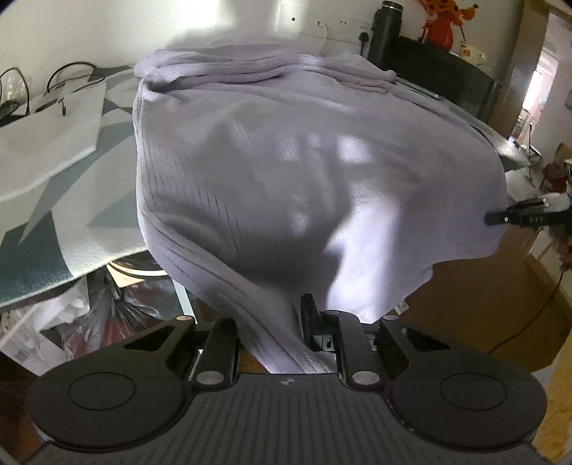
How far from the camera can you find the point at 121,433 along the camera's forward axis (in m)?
0.036

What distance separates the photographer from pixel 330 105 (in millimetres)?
223

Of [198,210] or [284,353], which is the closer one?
[284,353]

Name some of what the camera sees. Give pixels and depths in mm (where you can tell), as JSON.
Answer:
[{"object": "dark bottle", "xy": [386, 32], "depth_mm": 578}, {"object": "orange decoration", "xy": [443, 25]}, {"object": "lavender ribbed garment", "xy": [286, 171], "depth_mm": 161}]

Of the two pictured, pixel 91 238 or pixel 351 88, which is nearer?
pixel 91 238

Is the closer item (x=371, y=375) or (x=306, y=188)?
(x=371, y=375)

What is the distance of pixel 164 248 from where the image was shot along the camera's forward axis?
10.6cm

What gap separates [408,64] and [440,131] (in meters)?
0.577

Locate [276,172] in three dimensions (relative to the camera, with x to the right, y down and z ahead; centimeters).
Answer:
(-0.7, -4.1, 15.9)

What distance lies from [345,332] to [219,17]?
0.682 meters

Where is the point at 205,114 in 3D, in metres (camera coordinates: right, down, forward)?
(-0.070, -0.105, 0.200)

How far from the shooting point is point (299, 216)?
14.6 centimetres

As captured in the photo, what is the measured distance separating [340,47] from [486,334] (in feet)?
3.710

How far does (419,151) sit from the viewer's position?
0.683 ft

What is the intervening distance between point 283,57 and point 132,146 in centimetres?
23.7

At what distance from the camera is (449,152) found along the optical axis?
0.237m

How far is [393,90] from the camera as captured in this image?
0.377 m

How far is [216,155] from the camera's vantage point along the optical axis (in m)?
0.158
